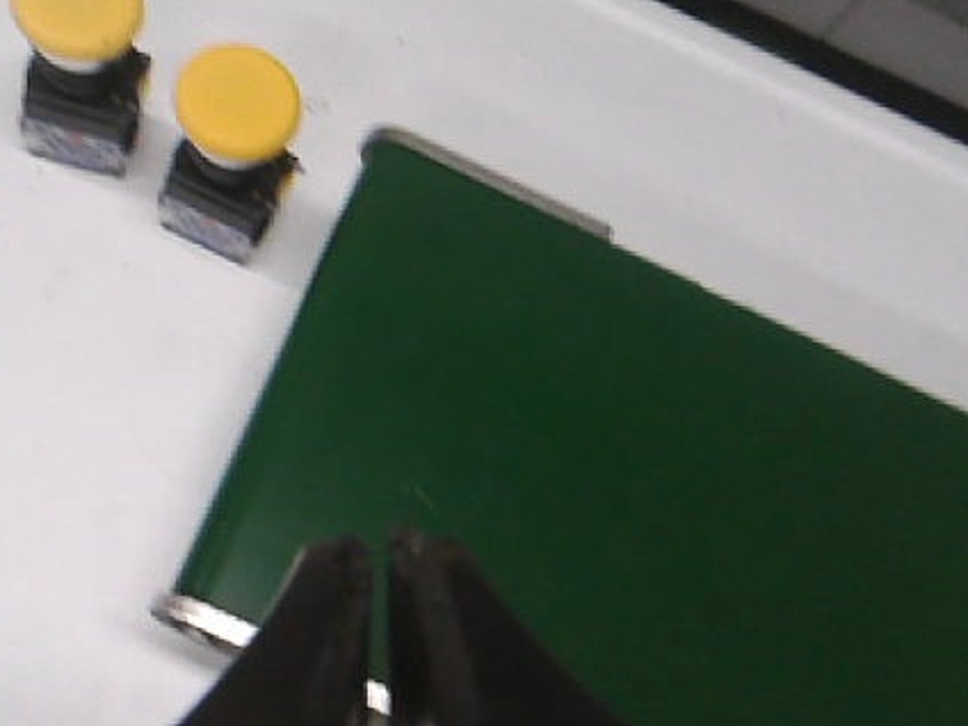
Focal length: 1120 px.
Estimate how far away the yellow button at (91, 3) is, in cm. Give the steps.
Physical size ~ 3.7 cm
Endpoints: (12, 3), (142, 3)
Apparent size = 142 - 12 = 130 px
Depth = focal length * physical size / apparent size = 1120 * 3.7 / 130 = 31.9 cm
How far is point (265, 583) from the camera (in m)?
0.297
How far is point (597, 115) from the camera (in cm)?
45.3
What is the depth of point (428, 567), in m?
0.110
